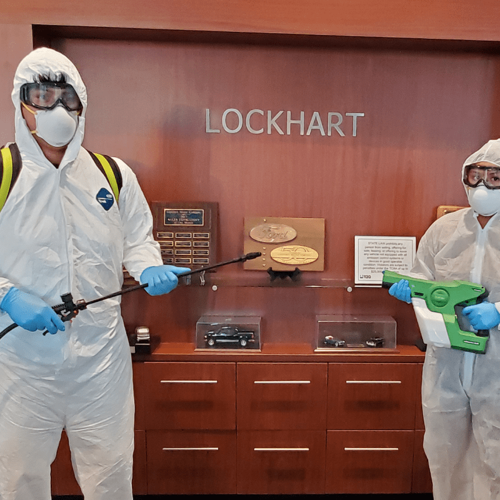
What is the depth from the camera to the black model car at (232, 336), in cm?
203.9
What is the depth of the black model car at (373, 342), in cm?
207.0
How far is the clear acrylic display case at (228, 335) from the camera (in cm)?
204.7
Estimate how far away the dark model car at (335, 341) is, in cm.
207.8
